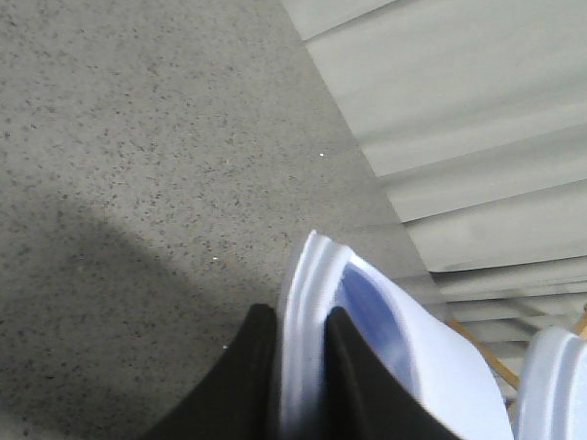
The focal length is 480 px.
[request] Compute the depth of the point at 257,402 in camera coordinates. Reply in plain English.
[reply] From the lens, the point at 257,402 is about 7.9 centimetres away.
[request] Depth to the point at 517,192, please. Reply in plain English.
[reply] The camera depth at the point at 517,192 is 70.7 centimetres.
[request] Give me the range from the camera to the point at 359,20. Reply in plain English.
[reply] The z-distance from the camera to the point at 359,20 is 52.6 centimetres.
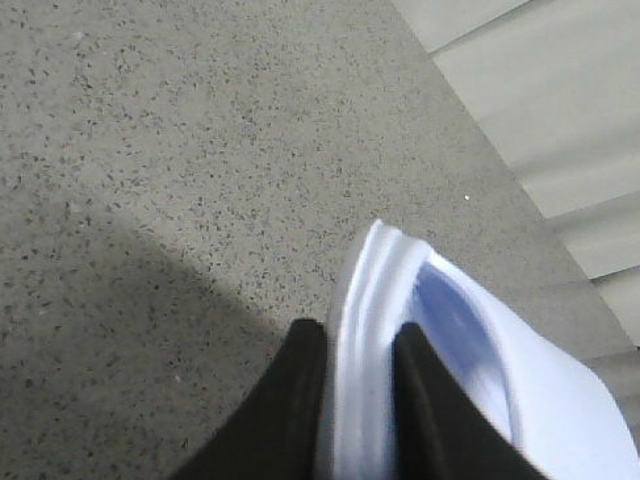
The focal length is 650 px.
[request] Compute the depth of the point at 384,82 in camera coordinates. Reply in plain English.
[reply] From the lens, the point at 384,82 is about 48.2 centimetres away.
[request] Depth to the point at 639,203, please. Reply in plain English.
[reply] The camera depth at the point at 639,203 is 69.2 centimetres.
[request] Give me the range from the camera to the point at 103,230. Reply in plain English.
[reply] The z-distance from the camera to the point at 103,230 is 25.8 centimetres.
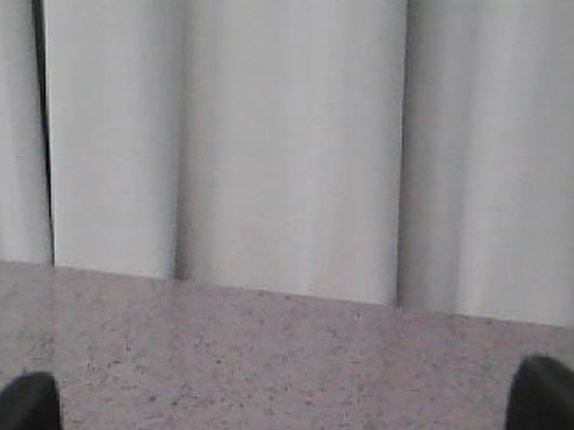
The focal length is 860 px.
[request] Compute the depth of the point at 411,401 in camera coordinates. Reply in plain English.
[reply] From the lens, the point at 411,401 is about 51.1 centimetres away.
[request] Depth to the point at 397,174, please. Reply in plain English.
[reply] The camera depth at the point at 397,174 is 61.0 centimetres.
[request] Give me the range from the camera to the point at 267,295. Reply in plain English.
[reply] The z-distance from the camera to the point at 267,295 is 63.7 centimetres.
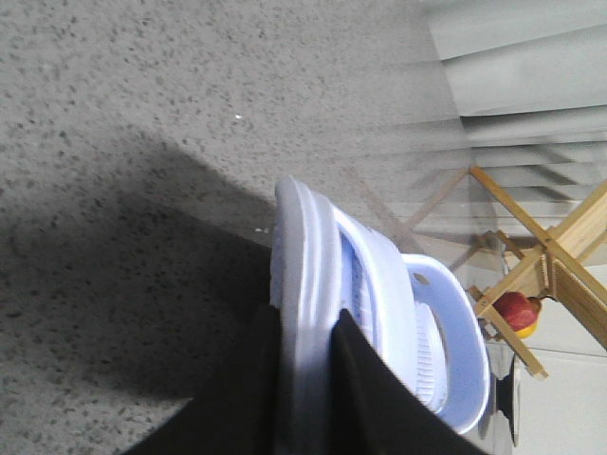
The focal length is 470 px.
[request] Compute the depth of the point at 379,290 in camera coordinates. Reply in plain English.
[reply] From the lens, the point at 379,290 is about 15.0 centimetres away.
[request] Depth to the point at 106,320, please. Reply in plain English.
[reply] The camera depth at the point at 106,320 is 17.0 centimetres.
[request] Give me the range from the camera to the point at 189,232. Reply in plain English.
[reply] The z-distance from the camera to the point at 189,232 is 20.8 centimetres.
